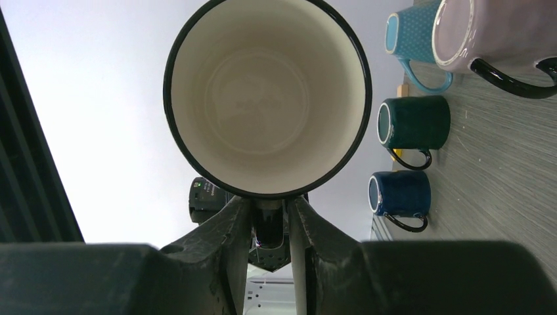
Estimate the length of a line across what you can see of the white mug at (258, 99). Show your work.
True size ≈ 8.5 cm
Edges: (163, 99), (370, 99)
Size in pixels = 370 - 163 = 207 px
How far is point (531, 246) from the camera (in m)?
0.276
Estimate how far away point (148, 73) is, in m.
0.695
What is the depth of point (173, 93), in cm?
11.3
